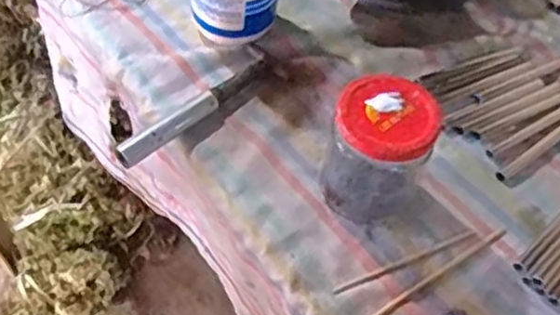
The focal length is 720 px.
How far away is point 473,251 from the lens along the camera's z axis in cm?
51.8

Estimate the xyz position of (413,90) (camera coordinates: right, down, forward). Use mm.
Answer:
(86, -44, 483)

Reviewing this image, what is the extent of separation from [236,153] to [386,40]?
0.176 meters

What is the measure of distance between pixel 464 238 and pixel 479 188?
4.4 centimetres

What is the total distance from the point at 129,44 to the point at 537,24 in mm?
349

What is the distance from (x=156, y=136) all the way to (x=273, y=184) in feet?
0.308

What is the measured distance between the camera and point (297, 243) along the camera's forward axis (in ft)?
1.671

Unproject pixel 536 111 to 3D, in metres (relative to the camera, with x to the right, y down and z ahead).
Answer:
(0.197, -0.037, 0.588)

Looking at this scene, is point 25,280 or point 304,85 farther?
point 25,280

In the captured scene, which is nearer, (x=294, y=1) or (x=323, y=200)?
(x=323, y=200)

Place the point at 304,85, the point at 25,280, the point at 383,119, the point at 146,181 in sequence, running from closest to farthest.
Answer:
1. the point at 383,119
2. the point at 304,85
3. the point at 146,181
4. the point at 25,280

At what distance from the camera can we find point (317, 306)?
0.483 metres

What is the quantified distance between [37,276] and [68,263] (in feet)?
0.151

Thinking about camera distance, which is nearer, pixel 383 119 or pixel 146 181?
pixel 383 119

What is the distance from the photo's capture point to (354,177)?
0.512 metres

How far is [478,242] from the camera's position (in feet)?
1.713

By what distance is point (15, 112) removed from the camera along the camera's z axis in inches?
40.04

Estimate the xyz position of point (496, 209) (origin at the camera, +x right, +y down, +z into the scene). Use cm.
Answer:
(15.1, 3.6, 53.8)

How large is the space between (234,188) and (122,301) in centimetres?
55.5

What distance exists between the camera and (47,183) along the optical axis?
1.024 metres

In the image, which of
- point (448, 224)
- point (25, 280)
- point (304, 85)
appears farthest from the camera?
point (25, 280)

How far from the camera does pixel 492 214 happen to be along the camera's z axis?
536mm

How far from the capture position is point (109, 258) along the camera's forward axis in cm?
102.3
